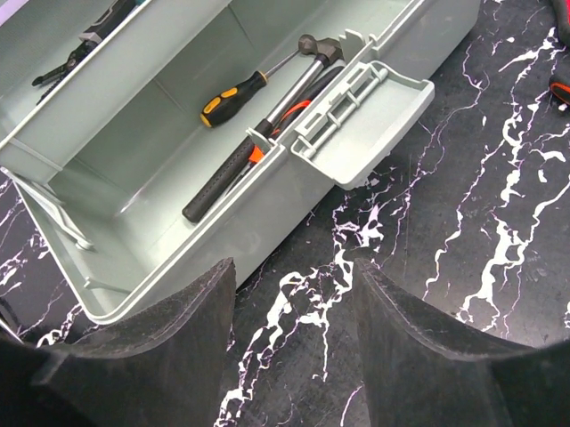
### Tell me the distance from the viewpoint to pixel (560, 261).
0.260 m or so.

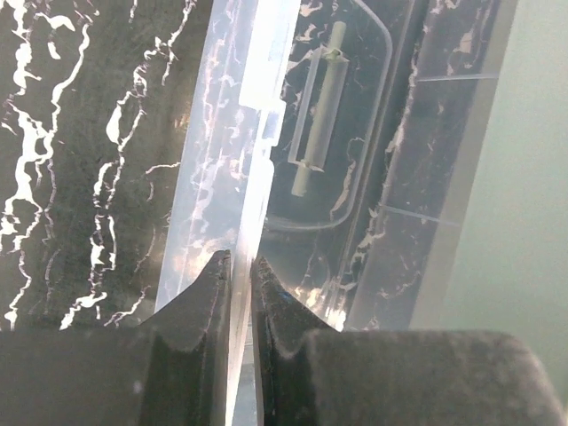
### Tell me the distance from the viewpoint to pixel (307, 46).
0.316 m or so.

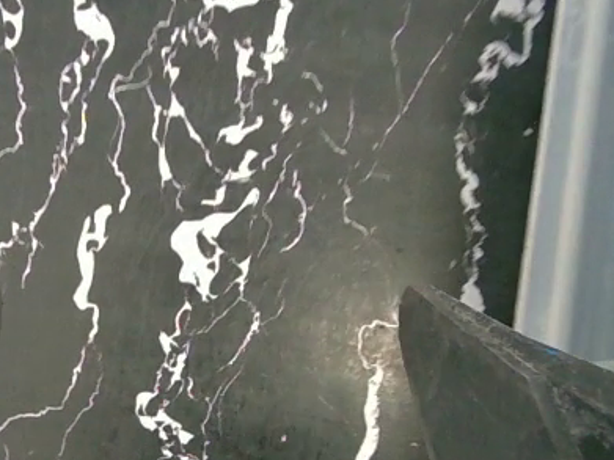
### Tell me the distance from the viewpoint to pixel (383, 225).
0.325 m or so.

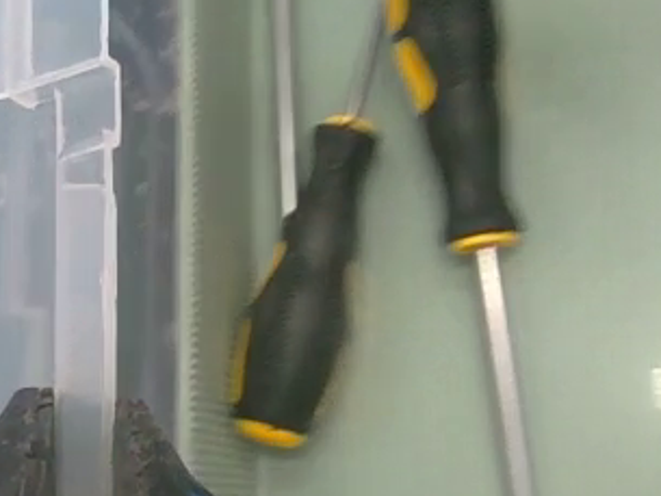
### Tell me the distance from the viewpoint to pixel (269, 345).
0.307 m or so.

